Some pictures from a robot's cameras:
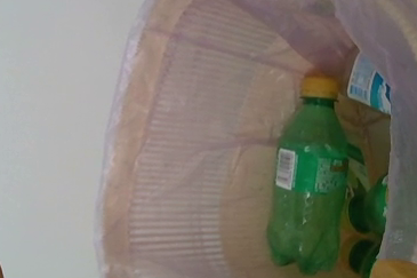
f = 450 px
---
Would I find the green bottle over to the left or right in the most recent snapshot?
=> right
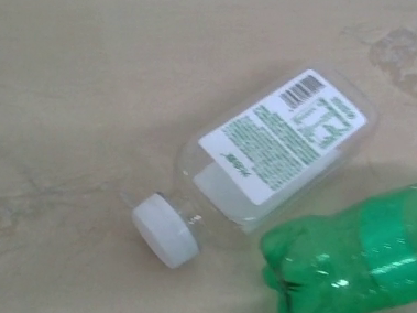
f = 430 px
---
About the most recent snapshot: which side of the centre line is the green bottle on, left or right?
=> right
